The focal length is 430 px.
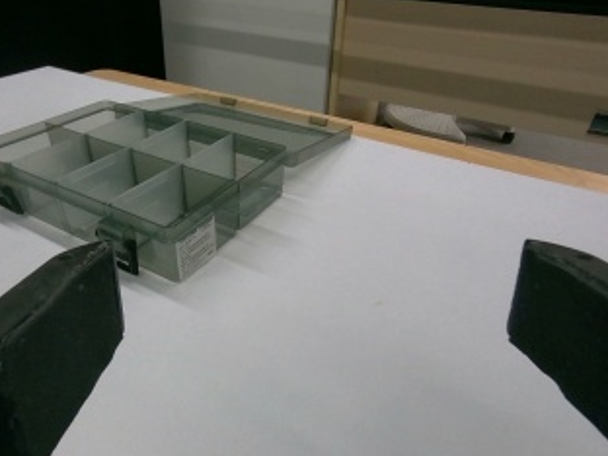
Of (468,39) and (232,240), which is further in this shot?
(468,39)

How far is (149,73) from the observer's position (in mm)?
1575

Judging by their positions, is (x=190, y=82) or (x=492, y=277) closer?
(x=492, y=277)

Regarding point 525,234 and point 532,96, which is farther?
point 532,96

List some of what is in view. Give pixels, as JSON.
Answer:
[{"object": "box", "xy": [149, 172]}]

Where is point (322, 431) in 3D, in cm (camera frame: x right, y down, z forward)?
(0.7, 8.5, 17.6)

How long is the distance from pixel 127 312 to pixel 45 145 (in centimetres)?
19.9

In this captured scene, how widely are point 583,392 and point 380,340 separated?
5.86 inches

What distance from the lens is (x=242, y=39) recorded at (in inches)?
58.40

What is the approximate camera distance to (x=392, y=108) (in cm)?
195.5

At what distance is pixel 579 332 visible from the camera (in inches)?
2.92

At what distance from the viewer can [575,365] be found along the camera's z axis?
0.075m

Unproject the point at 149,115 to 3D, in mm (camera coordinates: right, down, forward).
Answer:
(-136, -98, 363)

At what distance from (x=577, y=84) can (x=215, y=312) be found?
1273 millimetres

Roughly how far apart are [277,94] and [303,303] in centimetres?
141.5

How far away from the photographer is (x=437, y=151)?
46.7cm

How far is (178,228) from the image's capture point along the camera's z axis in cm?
22.3

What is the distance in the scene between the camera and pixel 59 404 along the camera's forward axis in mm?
59
